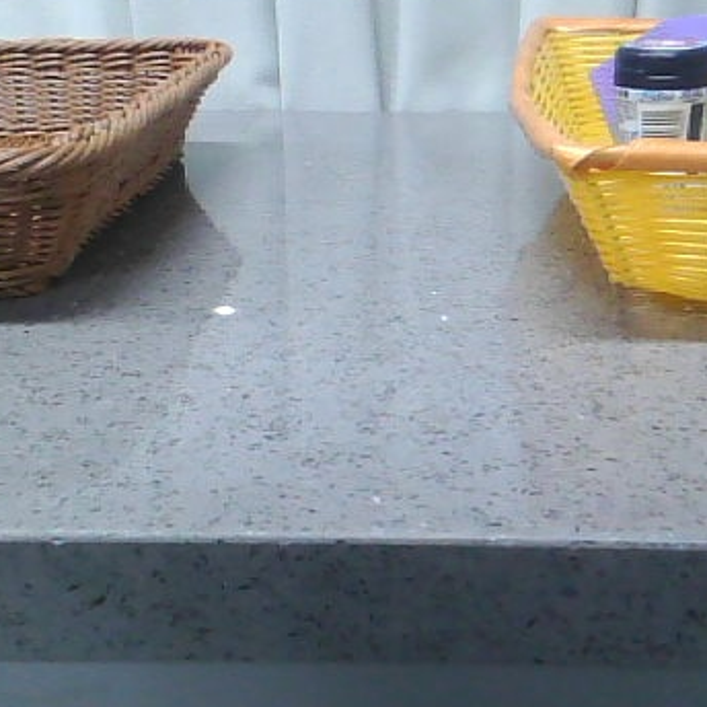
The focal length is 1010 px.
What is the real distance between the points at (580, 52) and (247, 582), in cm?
52.3
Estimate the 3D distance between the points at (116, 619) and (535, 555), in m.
0.109
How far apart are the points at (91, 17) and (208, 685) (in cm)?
69.3
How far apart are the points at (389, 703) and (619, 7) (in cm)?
66.5
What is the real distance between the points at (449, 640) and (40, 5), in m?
0.752
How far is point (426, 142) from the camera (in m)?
0.850
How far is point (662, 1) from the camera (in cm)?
80.0
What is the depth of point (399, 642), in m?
0.263
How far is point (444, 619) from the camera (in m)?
0.260
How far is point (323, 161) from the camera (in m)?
0.852
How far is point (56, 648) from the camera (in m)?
0.266
